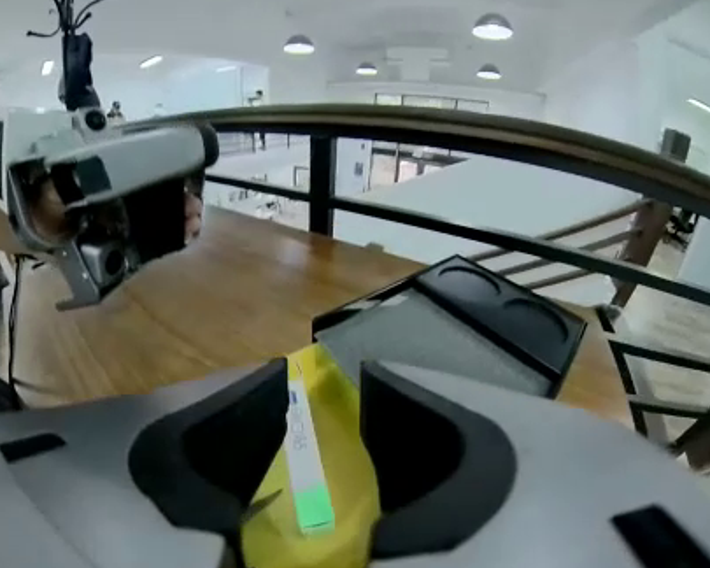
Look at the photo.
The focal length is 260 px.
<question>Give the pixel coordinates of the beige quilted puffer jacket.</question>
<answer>I can't spot any beige quilted puffer jacket.</answer>
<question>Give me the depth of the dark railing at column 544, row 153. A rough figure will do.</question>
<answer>0.4 m, roughly.</answer>
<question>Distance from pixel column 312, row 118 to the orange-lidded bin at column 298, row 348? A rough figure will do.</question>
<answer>No orange-lidded bin in view, so I can't say.</answer>
